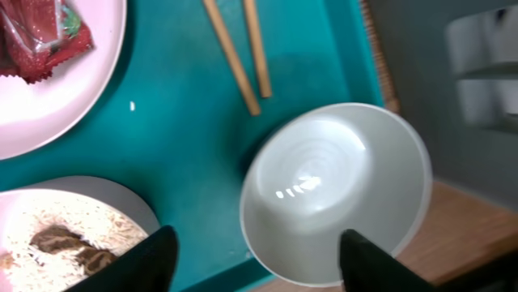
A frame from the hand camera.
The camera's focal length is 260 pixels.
Input: Tell me the horizontal and vertical moves to align the end effector with the chopstick at 256,108. Tell me briefly.
Output: 0.002 meters left and 0.018 meters up should do it.
Input: What's the range from the camera to the chopstick at 256,108? Tell me briefly.
Output: 0.176 meters or so.
Input: In the approach direction, what's the distance between the fingertips and the small white bowl at 338,177? Tell me briefly.
Output: The small white bowl at 338,177 is 0.101 meters ahead.
Input: My fingers need to get to the plate at 44,106. Left or right, up or down, forward or back, by how much each? Tell me briefly.
Output: 0.128 meters left, 0.025 meters up and 0.078 meters forward from the fingertips.
